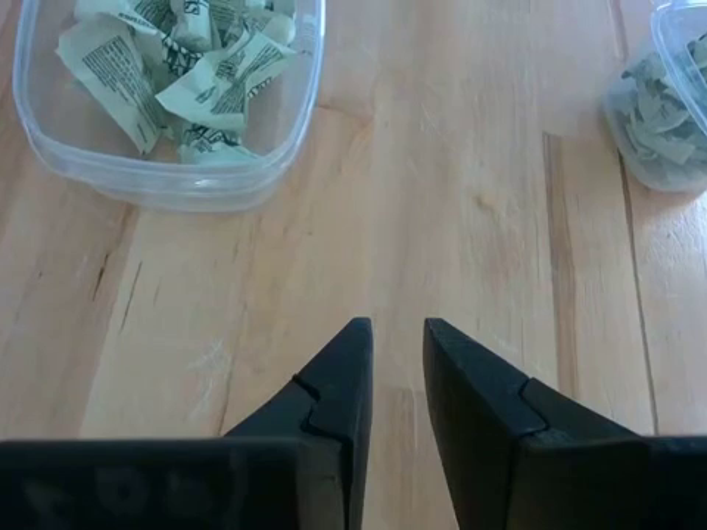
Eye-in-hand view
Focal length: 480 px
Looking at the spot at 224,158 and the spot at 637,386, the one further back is the spot at 637,386.
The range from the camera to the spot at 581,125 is 24.9 centimetres.
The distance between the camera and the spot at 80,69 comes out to 15.5 centimetres.
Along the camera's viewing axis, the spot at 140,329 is 17.5 centimetres out.
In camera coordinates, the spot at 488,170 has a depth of 22.8 centimetres.
